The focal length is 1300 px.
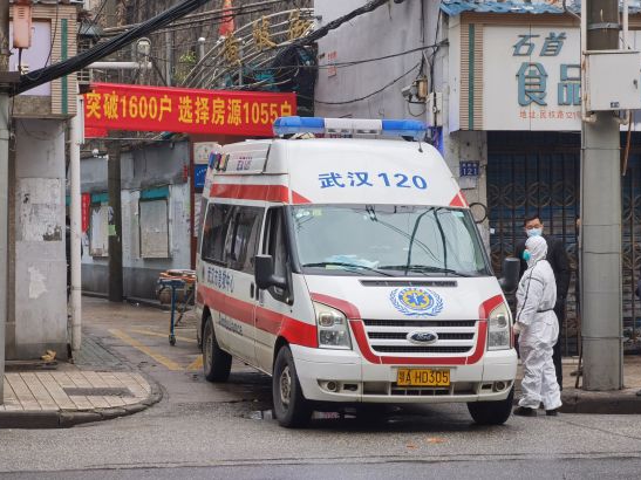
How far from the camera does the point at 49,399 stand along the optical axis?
12596 millimetres

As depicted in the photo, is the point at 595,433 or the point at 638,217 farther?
the point at 638,217

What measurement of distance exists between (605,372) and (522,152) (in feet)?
15.7

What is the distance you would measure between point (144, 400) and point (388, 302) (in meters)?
3.21

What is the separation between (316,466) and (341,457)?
0.50 meters

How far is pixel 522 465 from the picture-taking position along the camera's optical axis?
31.1 feet

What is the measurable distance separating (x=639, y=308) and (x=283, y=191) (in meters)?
7.63

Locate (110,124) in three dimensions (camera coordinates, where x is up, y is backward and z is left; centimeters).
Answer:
(185, -2084, 336)

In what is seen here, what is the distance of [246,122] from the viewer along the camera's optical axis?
21.4 m

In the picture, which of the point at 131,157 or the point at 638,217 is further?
the point at 131,157

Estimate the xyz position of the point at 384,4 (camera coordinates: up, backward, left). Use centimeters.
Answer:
(355, -1961, -97)

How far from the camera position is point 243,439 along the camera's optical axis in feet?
35.1

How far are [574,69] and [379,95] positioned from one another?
387cm

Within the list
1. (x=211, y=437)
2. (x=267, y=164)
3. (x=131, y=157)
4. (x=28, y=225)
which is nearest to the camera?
(x=211, y=437)

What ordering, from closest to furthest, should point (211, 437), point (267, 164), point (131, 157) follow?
1. point (211, 437)
2. point (267, 164)
3. point (131, 157)

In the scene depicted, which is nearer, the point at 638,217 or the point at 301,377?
the point at 301,377

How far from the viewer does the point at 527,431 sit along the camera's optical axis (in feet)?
37.6

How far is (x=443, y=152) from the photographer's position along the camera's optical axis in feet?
56.0

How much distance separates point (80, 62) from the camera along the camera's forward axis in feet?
40.4

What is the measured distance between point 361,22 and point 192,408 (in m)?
9.63

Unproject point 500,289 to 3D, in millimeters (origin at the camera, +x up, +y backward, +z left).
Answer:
(-454, -11886, -1644)

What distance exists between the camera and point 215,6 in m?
33.6

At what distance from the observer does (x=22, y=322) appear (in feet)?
50.5
